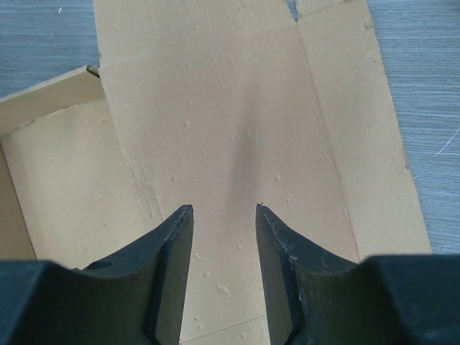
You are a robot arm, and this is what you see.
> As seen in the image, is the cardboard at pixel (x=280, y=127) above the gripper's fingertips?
yes
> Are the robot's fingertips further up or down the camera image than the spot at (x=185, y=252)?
up
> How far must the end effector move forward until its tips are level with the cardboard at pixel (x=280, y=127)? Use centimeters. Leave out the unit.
11.7
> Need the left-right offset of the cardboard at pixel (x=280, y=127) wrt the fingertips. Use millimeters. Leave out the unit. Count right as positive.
52
